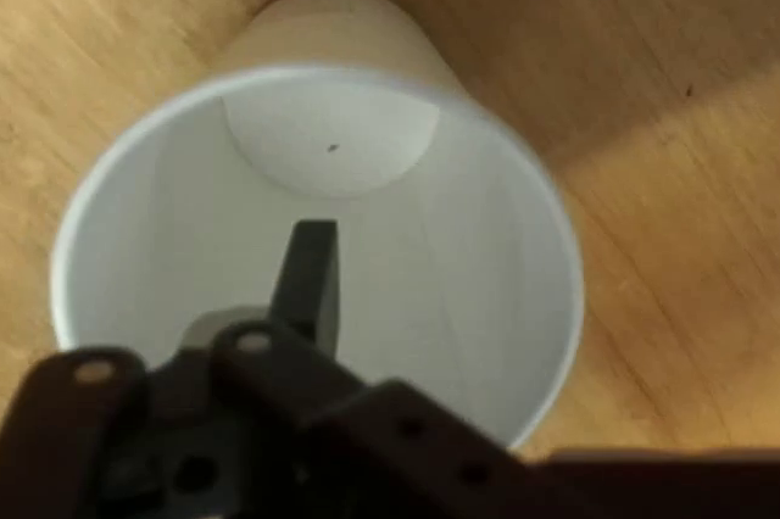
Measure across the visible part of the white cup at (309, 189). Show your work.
Physical size ≈ 7.5 cm
Edge pixels: (110, 146), (579, 249)
Size in the image = √((579 − 110)² + (249 − 146)²) = 480 px
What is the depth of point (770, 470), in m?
0.094
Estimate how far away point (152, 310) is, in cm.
17.7
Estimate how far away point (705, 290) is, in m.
0.281
